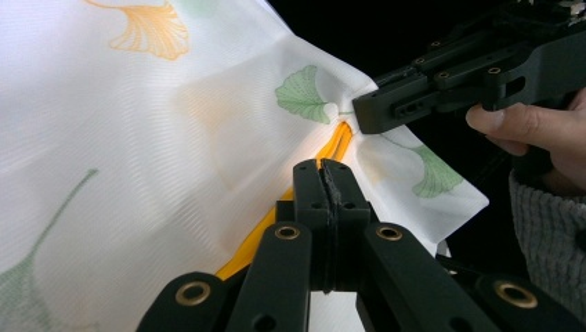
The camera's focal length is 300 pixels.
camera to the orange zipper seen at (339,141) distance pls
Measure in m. 0.178m
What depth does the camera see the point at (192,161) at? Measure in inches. 5.2in
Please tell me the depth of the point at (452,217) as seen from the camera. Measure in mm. 178mm
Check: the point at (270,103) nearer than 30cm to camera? yes
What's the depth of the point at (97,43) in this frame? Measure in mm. 127mm
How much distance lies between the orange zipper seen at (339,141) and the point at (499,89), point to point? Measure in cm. 8.6cm
